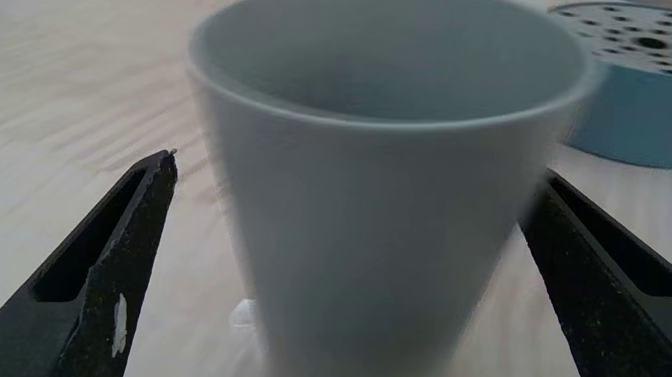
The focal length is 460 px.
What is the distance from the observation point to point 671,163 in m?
0.261

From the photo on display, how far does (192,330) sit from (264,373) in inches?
1.38

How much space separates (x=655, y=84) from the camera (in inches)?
9.55

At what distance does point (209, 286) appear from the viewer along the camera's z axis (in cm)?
19.2

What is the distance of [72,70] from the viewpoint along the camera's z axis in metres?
0.375

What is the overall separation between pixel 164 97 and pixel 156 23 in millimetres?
179

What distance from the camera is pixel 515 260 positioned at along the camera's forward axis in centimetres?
20.6

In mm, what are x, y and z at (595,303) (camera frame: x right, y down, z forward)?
(52, 23, 96)

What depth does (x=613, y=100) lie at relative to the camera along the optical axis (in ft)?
0.845

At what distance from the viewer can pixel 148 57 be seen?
39.6cm

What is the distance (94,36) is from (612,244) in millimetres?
484

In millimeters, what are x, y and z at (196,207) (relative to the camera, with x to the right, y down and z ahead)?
(-73, 10, 232)

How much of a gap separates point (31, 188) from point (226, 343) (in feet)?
0.529

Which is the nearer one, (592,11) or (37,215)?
(37,215)

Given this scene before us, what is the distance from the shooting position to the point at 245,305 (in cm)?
18.4

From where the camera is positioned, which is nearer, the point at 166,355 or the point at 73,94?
the point at 166,355

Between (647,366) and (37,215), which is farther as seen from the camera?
(37,215)
